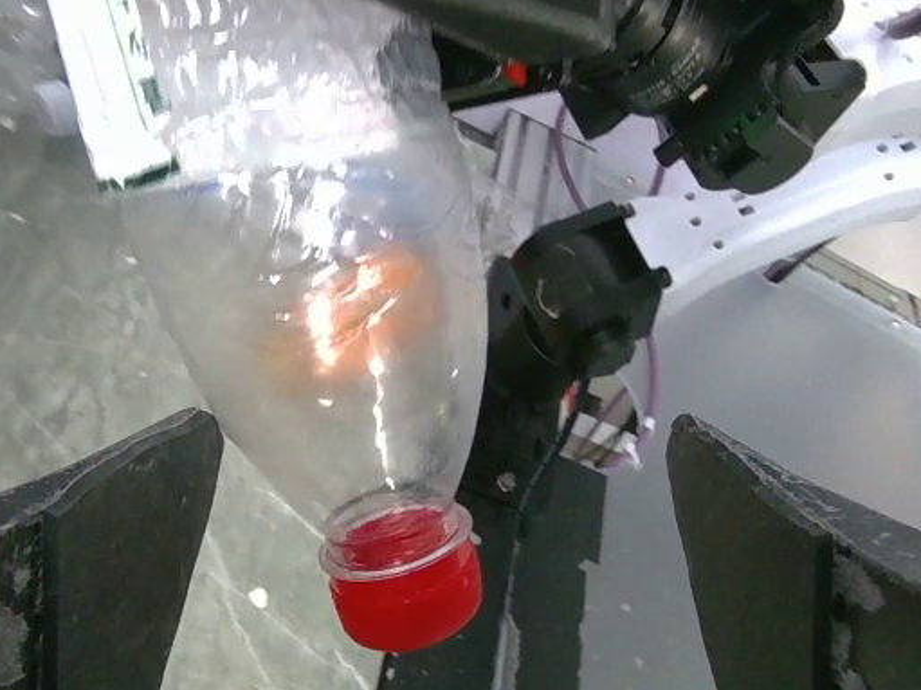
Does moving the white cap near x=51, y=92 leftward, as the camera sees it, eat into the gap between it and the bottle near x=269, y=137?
No.
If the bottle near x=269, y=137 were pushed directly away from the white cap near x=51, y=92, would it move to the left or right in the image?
Right.
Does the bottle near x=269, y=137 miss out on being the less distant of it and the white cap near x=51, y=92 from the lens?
No.
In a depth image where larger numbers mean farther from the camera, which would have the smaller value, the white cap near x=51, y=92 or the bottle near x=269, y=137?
The bottle.
